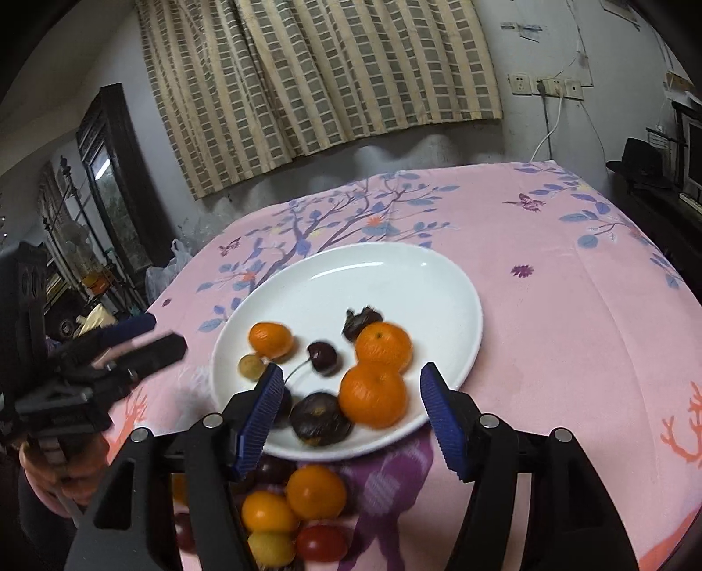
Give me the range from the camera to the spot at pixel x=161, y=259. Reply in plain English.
That's 133.0 cm.
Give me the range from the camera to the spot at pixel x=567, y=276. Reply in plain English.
That's 21.4 cm.
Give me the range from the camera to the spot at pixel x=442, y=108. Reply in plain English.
That's 65.9 cm.
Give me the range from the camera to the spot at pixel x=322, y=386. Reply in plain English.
That's 21.7 cm.
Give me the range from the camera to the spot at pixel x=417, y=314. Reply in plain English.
That's 24.7 cm.
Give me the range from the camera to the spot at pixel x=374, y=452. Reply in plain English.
That's 16.3 cm.
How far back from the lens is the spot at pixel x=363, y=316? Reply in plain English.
It's about 22.3 cm away.
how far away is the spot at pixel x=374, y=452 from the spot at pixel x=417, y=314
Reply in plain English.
Looks like 13.1 cm.
